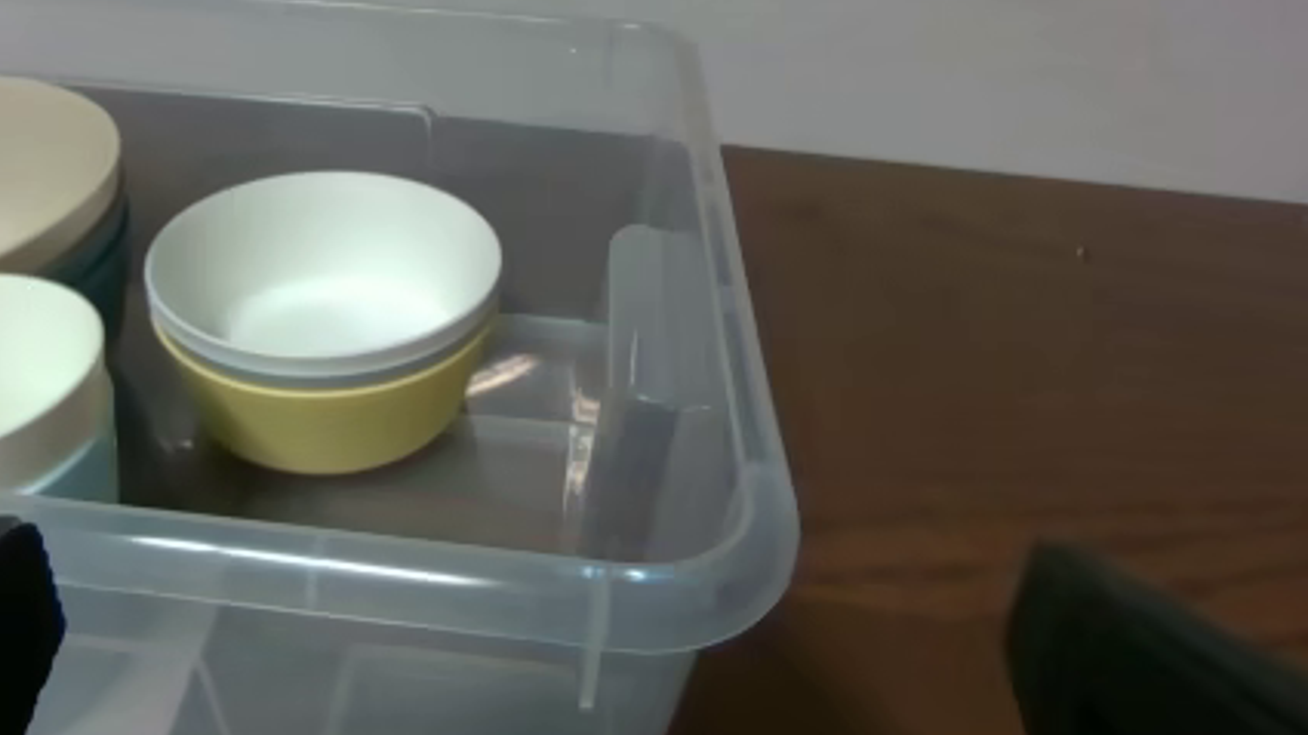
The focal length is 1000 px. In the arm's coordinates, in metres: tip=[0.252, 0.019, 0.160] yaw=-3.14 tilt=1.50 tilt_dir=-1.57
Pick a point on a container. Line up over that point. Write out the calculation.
Container: pixel (413, 631)
Going straight down, the gripper lands: below the picture
Error right in the picture ≈ -0.016 m
Error up in the picture ≈ 0.038 m
Picture right, in the arm's axes = (cos(yaw), sin(yaw)) = (cos(-3.14), sin(-3.14)) = (-1.000, -0.002)
Picture up, in the arm's axes = (-sin(yaw), cos(yaw)) = (0.002, -1.000)
Move = error right × picture right + error up × picture up = -0.016 × (-1.000, -0.002) + 0.038 × (0.002, -1.000) = (0.016, -0.038) m
Goal = tip + move = (0.252, 0.019) + (0.016, -0.038) = (0.268, -0.019) m
Length of the move = √(0.016² + (-0.038)²) = 0.041 m
Lined up before the move (within 0.02 m)? 0.041 ≥ 0.02, so no
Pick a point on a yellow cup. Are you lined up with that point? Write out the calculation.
Yellow cup: pixel (337, 432)
Going straight down, the gripper lands: below the picture
Error right in the picture ≈ -0.058 m
Error up in the picture ≈ 0.184 m
Picture right, in the arm's axes = (cos(yaw), sin(yaw)) = (cos(-3.14), sin(-3.14)) = (-1.000, -0.002)
Picture up, in the arm's axes = (-sin(yaw), cos(yaw)) = (0.002, -1.000)
Move = error right × picture right + error up × picture up = -0.058 × (-1.000, -0.002) + 0.184 × (0.002, -1.000) = (0.058, -0.184) m
Goal = tip + move = (0.252, 0.019) + (0.058, -0.184) = (0.310, -0.165) m
Length of the move = √(0.058² + (-0.184)²) = 0.193 m
Lined up (within 0.02 m)? 0.193 ≥ 0.02, so no
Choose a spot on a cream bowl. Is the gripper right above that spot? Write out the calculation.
Cream bowl: pixel (324, 272)
Going straight down, the gripper lands: below the picture
Error right in the picture ≈ -0.075 m
Error up in the picture ≈ 0.261 m
Picture right, in the arm's axes = (cos(yaw), sin(yaw)) = (cos(-3.14), sin(-3.14)) = (-1.000, -0.002)
Picture up, in the arm's axes = (-sin(yaw), cos(yaw)) = (0.002, -1.000)
Move = error right × picture right + error up × picture up = -0.075 × (-1.000, -0.002) + 0.261 × (0.002, -1.000) = (0.076, -0.261) m
Goal = tip + move = (0.252, 0.019) + (0.076, -0.261) = (0.328, -0.242) m
Length of the move = √(0.076² + (-0.261)²) = 0.272 m
Lined up (within 0.02 m)? 0.272 ≥ 0.02, so no
